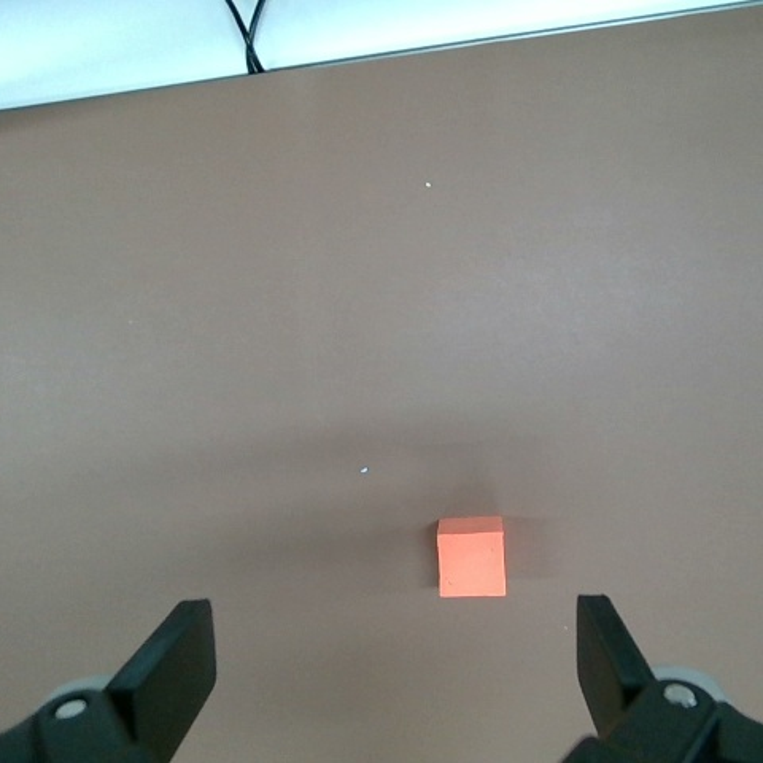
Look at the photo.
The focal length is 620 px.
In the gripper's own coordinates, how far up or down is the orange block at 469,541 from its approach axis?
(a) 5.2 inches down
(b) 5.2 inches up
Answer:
a
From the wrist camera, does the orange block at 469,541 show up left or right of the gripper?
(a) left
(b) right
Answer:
b
